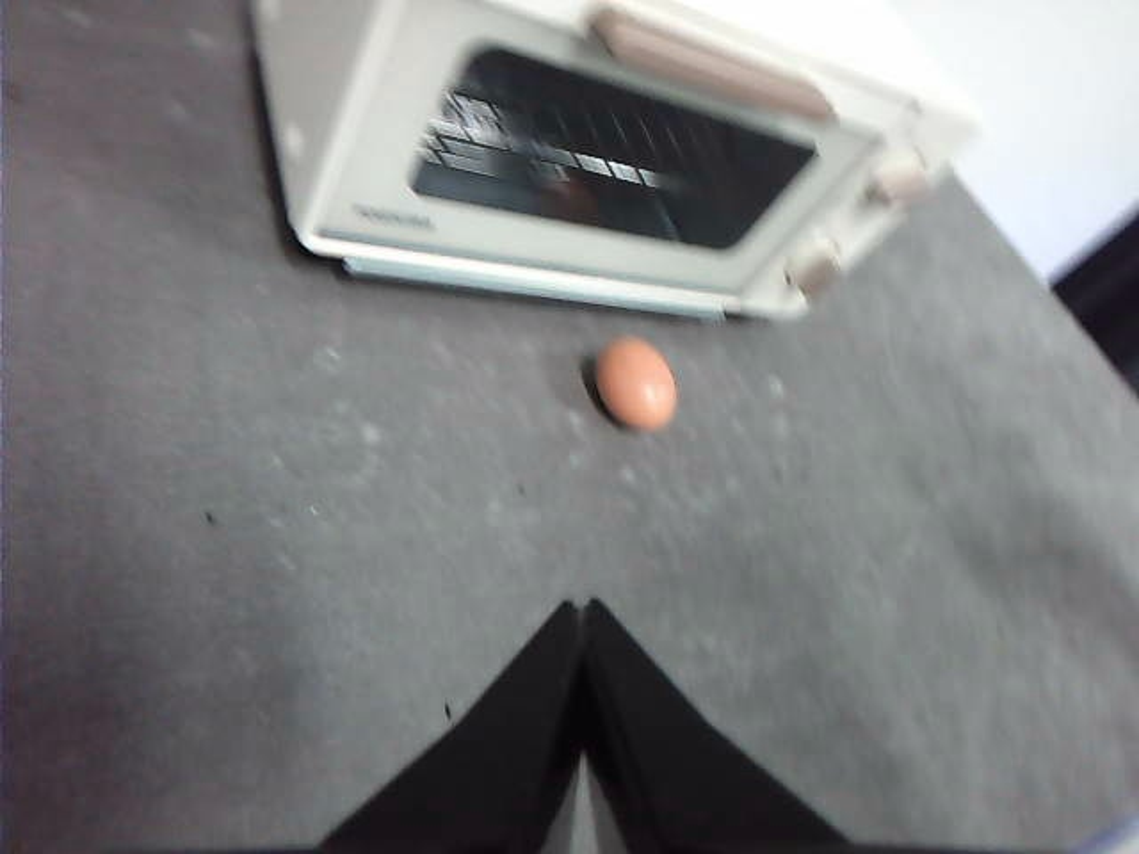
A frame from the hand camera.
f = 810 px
**Estimate the egg's real width, not how big it looks in the image. (Unit: inches) A rough figure will do.**
2 in

**Find the depth of the egg. (Unit: inches) A rough figure will do.**
18 in

